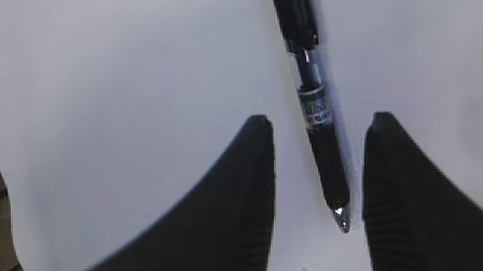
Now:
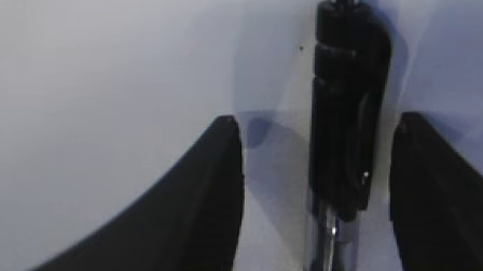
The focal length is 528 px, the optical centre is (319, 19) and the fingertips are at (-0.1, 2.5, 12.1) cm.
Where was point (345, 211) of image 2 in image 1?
[306, 44]
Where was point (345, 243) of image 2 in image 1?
[313, 63]
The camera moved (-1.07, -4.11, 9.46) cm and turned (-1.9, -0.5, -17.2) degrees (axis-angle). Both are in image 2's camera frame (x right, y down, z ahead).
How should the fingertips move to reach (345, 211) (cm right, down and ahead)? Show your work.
Match in image 1: (306, 44)
Lens distortion: small
Corrected for the turn = (306, 44) rotated by (1.9, 0.5, 17.2) degrees = (306, 22)
Shift in y = 22 - 211 = -189 px
Pixels from centre = 22 - 19 = 3 px
Depth = (focal length * move down - pixels from centre * move ahead) / shift = (528 * (-4.11) - 3 * 9.46) / (-189) = (-2170.08 - 28.38) / (-189) = -2198.46 / (-189) = 11.6 cm
Right of the camera = (x - centre x) * depth / focal length = (345 - 319) * 11.6 / 528 = 0.6 cm
Down from the camera = (y - centre y) * depth / focal length = (211 - 19) * 11.6 / 528 = 4.2 cm
Offset = (right, down, depth) - fingertips = (0.6, 4.2, 11.6) - (-0.1, 2.5, 12.1) = (0.7, 1.7, -0.5) cm
Between the fingers? maybe
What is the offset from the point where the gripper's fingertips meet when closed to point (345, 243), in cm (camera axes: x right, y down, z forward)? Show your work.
Match in image 1: (313, 63)
Lens distortion: small
Corrected for the turn = (313, 63) rotated by (1.9, 0.5, 17.2) degrees = (307, 43)
Shift in y = 43 - 243 = -200 px
Pixels from centre = 43 - 19 = 24 px
Depth = (focal length * move down - pixels from centre * move ahead) / shift = (528 * (-4.11) - 24 * 9.46) / (-200) = (-2170.08 - 227.04) / (-200) = -2397.12 / (-200) = 12.0 cm
Right of the camera = (x - centre x) * depth / focal length = (345 - 319) * 12.0 / 528 = 0.6 cm
Down from the camera = (y - centre y) * depth / focal length = (243 - 19) * 12.0 / 528 = 5.1 cm
Offset = (right, down, depth) - fingertips = (0.6, 5.1, 12.0) - (-0.1, 2.5, 12.1) = (0.7, 2.6, -0.1) cm
Between the fingers? no
